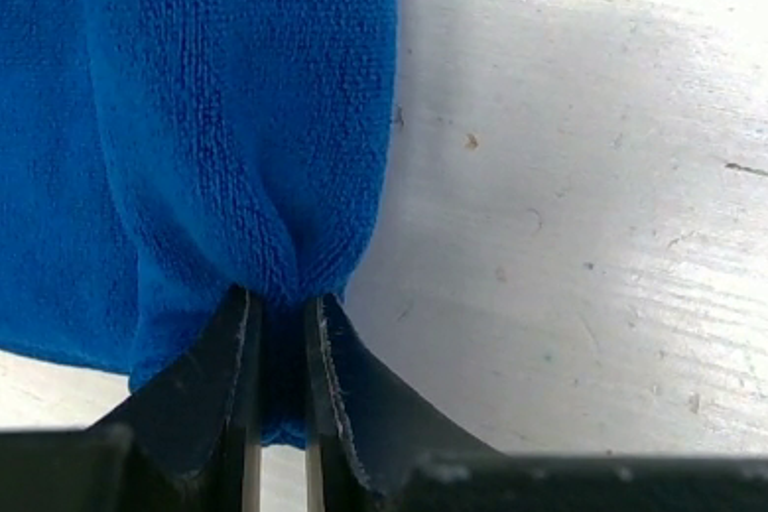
Q: How far laterally do the gripper fingers have to travel to be aligned with the blue cloth at (20,6)? In centimetres, please. Use signs: + is right.
A: -5.9
Q: How far should the end effector advance along its axis to be level with the blue cloth at (20,6)? In centimetres, please.
A: 6.2
